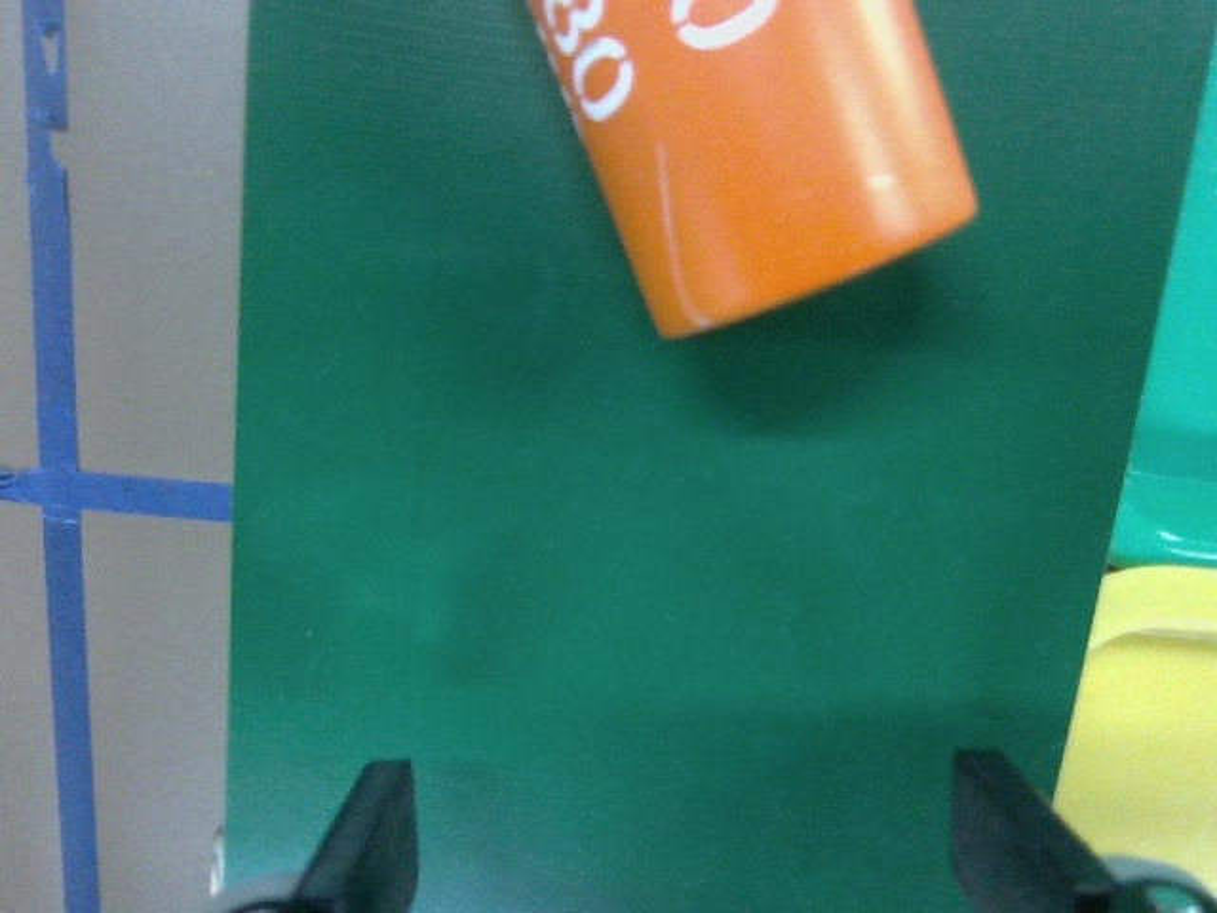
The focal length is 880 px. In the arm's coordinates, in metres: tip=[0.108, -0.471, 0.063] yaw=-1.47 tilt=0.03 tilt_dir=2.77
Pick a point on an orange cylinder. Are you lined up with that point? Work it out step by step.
Orange cylinder: pixel (771, 141)
Where the gripper would land: (677, 775)
Gap right in the picture ≈ 0.011 m
Gap up in the picture ≈ 0.102 m
Picture right, in the arm's axes = (cos(yaw), sin(yaw)) = (cos(-1.47), sin(-1.47)) = (0.101, -0.995)
Picture up, in the arm's axes = (-sin(yaw), cos(yaw)) = (0.995, 0.101)
Move = gap right × picture right + gap up × picture up = 0.011 × (0.101, -0.995) + 0.102 × (0.995, 0.101) = (0.103, -0.001) m
New position = tip + move = (0.108, -0.471) + (0.103, -0.001) = (0.211, -0.472) m
Distance to move = √(0.103² + (-0.001)²) = 0.103 m
Lined up (within 0.02 m)? 0.103 ≥ 0.02, so no
